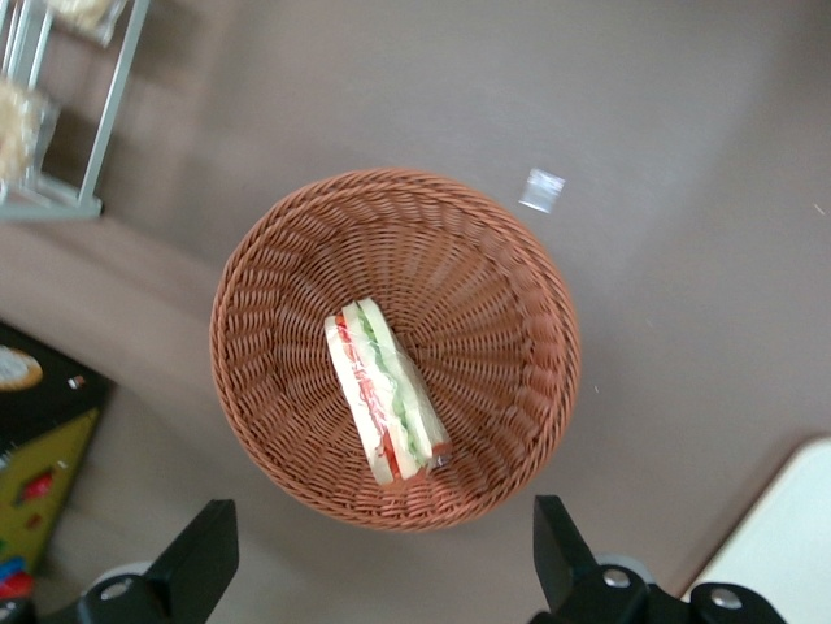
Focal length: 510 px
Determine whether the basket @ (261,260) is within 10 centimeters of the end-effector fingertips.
no
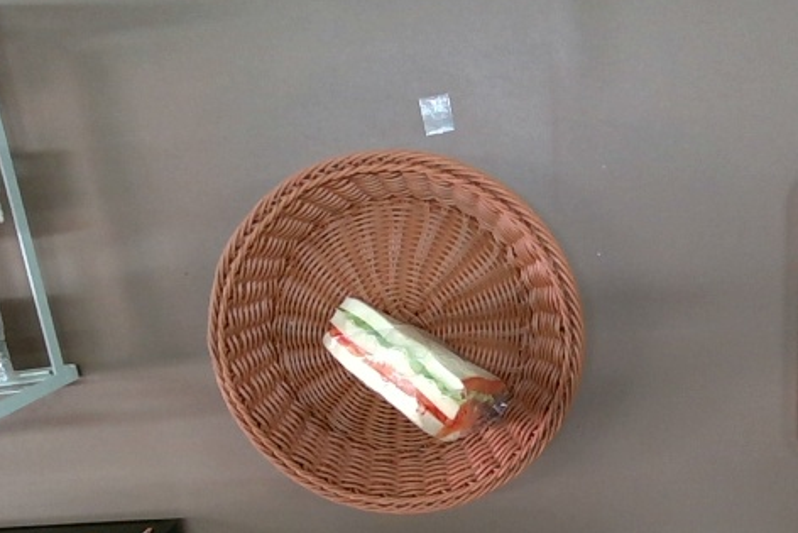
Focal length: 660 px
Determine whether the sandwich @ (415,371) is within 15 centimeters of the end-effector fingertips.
no
